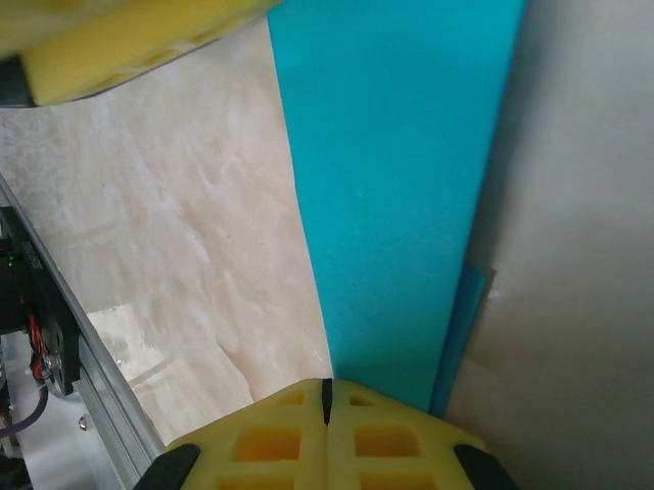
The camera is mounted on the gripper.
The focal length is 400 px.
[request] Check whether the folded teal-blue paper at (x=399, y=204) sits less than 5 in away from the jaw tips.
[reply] Yep
